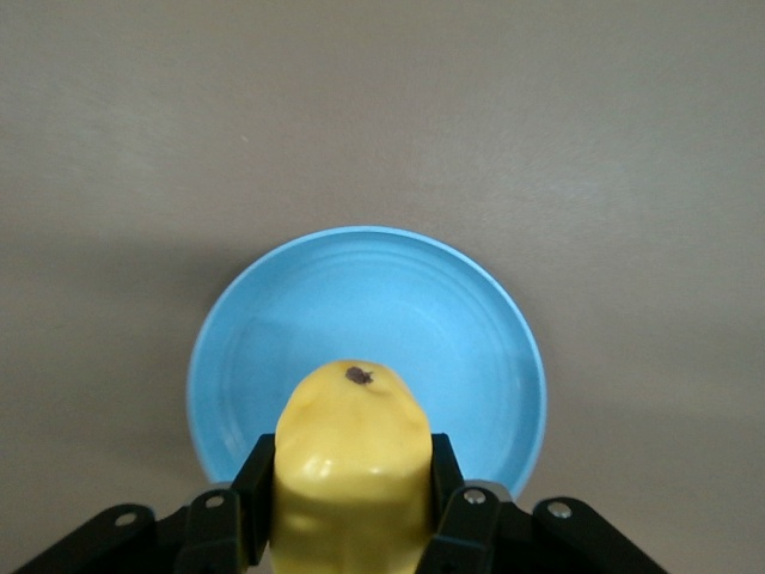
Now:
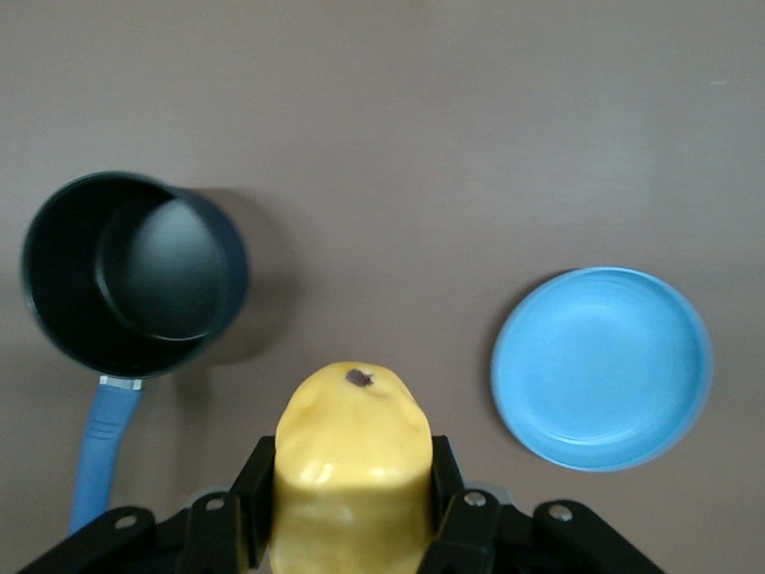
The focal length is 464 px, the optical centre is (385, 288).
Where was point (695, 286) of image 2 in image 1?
[551, 287]
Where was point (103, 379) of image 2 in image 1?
out of view
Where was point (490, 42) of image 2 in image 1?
out of view
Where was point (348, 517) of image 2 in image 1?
moved
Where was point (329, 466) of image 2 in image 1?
moved
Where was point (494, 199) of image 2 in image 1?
[239, 88]
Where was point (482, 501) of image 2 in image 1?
on the gripper
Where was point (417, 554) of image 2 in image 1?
moved
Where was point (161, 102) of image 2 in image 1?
out of view
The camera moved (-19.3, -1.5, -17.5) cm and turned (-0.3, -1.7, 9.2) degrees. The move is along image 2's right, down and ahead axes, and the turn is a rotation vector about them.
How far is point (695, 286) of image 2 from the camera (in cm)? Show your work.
Match in image 1: (551, 287)
Lens distortion: small
Without the rotation = (551, 287) rotated by (0.3, 1.7, -9.2) degrees = (564, 257)
Parallax in x = 564 - 695 = -131 px
Pixels from centre = 564 - 385 = 179 px
Depth = (focal length * move right - pixels from centre * move ahead) / parallax = (464 * (-19.3) - 179 * (-17.5)) / (-131) = (-8955.2 - (-3132.5)) / (-131) = -5822.7 / (-131) = 44.4 cm
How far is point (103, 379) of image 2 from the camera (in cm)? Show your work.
Match in image 1: out of view, so can't triangulate
Estimated depth ~ 41.5 cm
